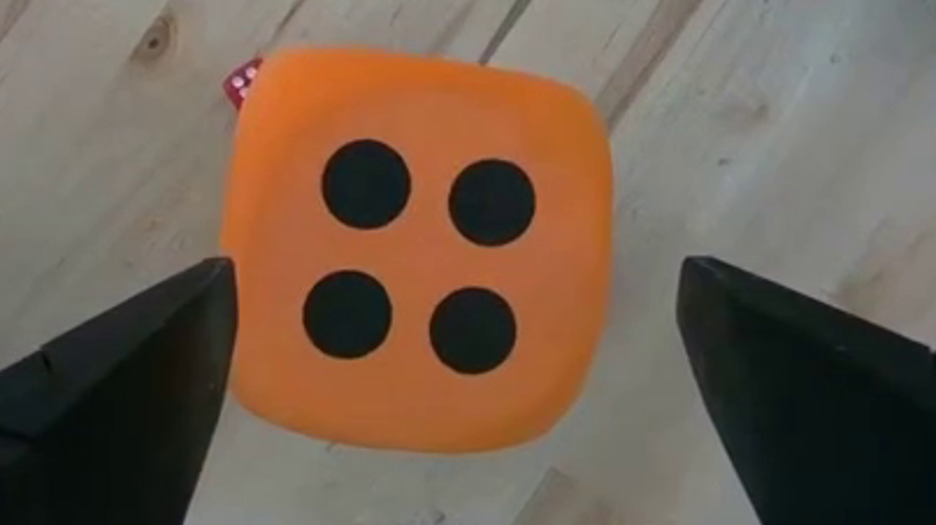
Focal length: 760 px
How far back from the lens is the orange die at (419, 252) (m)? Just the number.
0.146
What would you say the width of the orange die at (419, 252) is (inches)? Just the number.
3.1
